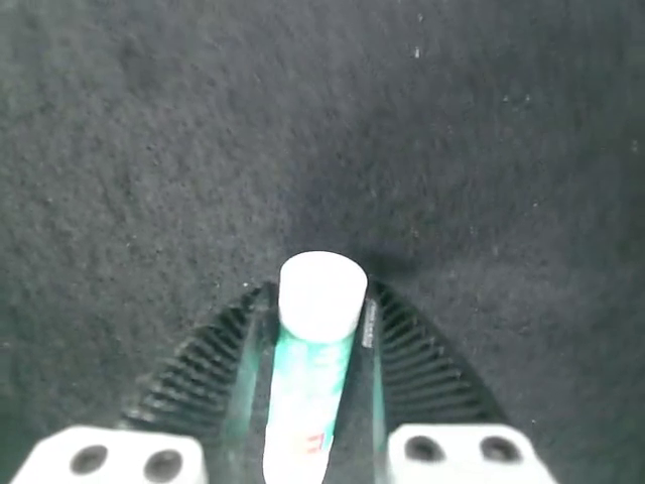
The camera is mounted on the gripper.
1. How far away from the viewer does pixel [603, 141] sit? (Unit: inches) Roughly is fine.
5 inches.
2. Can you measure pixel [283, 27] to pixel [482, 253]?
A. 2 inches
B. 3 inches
B
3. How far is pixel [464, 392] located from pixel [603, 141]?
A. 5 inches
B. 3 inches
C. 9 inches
B
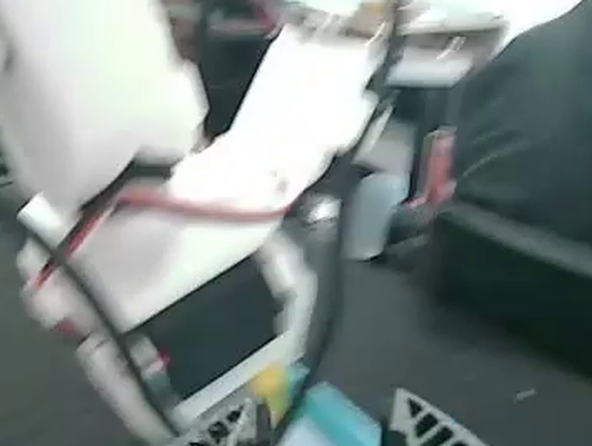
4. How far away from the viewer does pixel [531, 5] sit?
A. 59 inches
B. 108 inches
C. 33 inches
B
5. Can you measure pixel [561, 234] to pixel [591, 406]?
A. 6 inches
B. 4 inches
A
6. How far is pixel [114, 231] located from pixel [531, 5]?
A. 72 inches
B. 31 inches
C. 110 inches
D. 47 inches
C
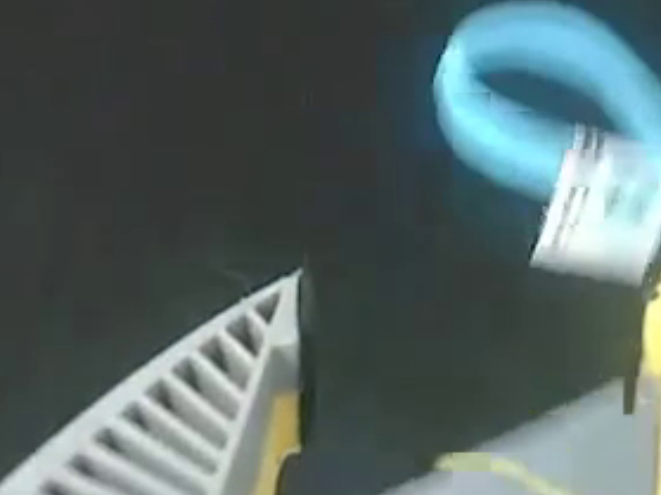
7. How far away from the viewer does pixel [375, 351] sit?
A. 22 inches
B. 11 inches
B
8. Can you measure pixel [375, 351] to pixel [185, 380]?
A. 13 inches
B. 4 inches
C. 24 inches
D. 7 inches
D
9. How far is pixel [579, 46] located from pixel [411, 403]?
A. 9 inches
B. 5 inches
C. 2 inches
B
